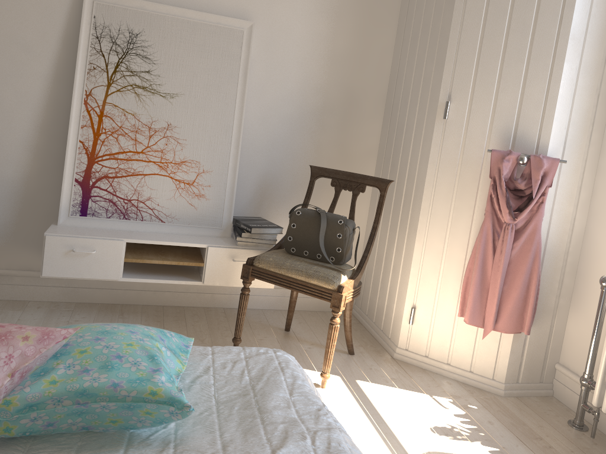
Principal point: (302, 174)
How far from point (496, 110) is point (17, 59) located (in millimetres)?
2309

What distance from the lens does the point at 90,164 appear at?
2.60 m

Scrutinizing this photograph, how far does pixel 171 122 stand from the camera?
2704 mm

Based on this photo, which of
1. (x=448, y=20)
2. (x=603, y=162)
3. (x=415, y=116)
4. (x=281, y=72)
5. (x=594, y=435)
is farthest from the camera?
(x=281, y=72)

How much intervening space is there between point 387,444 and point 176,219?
4.85ft

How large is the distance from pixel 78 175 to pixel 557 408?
2.50 meters

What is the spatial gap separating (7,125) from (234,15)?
127 cm

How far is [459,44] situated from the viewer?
8.12 feet

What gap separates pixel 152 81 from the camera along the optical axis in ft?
8.76

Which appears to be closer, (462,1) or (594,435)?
(594,435)

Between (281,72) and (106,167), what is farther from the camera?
(281,72)

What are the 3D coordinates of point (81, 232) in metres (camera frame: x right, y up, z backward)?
(-1.06, -0.28, -2.50)

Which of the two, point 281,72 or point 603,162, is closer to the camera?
point 603,162

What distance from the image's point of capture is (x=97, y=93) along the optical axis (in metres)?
2.60

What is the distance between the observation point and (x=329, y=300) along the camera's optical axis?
2226mm

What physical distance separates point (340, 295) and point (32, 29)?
6.41 feet

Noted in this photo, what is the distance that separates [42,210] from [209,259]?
0.90 meters

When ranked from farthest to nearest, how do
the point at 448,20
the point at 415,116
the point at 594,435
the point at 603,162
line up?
the point at 415,116 → the point at 448,20 → the point at 603,162 → the point at 594,435

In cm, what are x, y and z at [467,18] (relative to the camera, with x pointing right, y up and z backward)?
(77, 73, -245)

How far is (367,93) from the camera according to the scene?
307cm

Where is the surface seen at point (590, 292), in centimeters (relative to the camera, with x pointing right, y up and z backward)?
(129, -53, -235)

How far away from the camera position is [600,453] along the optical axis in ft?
6.67

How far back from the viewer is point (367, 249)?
2.49 meters
